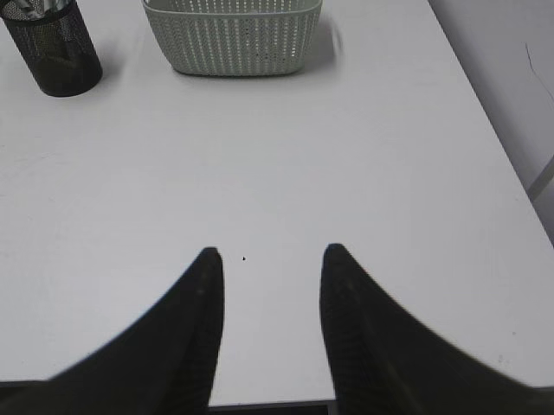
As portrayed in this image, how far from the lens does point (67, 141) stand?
1.489ft

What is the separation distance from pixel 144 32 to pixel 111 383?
591 mm

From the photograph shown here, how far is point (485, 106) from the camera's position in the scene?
0.52 meters

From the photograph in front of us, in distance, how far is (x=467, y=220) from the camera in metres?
0.39

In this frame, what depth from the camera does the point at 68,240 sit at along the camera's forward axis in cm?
38.1

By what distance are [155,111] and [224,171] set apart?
12.3cm

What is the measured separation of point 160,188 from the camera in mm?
415

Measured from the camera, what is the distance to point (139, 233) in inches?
15.17

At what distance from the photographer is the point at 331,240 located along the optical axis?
38.0cm

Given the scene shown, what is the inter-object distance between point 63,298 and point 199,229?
122 mm

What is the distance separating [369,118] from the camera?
1.555 feet

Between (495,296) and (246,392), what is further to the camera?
(495,296)

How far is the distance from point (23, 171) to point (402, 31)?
48.7 cm

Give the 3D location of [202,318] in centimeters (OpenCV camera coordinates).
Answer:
(-1.6, 2.6, 8.7)

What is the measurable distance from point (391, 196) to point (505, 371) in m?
0.17

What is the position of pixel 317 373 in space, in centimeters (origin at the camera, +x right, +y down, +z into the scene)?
(2.8, 13.5, 31.5)

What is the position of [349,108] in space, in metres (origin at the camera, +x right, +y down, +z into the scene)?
(0.080, -0.095, 0.484)

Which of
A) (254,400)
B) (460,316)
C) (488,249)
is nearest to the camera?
(254,400)

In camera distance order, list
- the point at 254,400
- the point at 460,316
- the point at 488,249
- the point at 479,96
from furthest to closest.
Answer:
1. the point at 479,96
2. the point at 488,249
3. the point at 460,316
4. the point at 254,400

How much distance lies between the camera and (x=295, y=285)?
35.5 centimetres

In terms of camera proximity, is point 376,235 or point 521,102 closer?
point 376,235

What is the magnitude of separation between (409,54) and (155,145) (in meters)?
0.33

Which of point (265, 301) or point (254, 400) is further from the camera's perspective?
point (265, 301)
